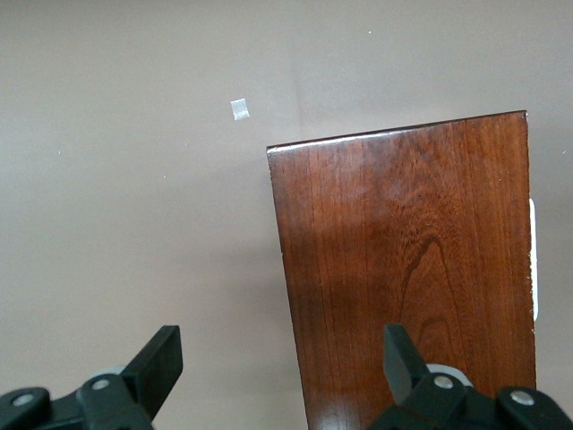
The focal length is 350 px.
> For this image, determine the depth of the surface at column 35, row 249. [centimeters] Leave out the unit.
60.9
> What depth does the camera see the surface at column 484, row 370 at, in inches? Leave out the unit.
14.9
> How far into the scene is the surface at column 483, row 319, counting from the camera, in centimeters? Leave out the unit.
36.6
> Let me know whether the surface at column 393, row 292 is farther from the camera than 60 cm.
no
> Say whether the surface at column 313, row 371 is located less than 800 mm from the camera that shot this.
yes
